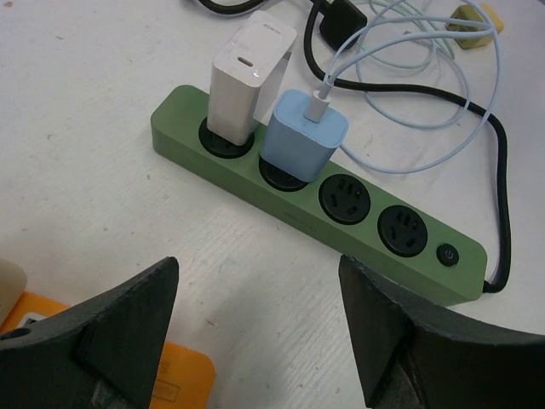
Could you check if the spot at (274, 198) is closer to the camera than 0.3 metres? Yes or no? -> Yes.
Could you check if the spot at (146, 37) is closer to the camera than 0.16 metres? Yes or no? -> No.
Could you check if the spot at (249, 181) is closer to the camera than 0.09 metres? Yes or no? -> No.
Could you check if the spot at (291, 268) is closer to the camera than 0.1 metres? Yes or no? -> No.
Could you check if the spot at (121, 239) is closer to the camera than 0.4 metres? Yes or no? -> Yes.
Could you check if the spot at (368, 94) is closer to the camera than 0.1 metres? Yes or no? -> No.
